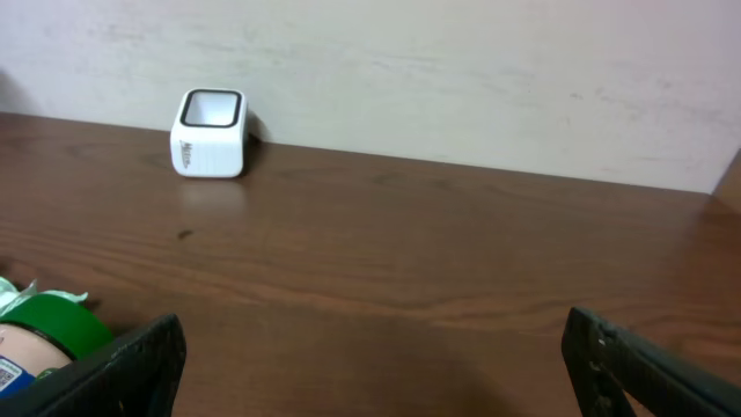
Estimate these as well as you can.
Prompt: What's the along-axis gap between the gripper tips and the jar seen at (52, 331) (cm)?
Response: 8.6 cm.

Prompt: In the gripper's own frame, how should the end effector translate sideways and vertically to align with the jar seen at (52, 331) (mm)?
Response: 175 mm left; 77 mm down.

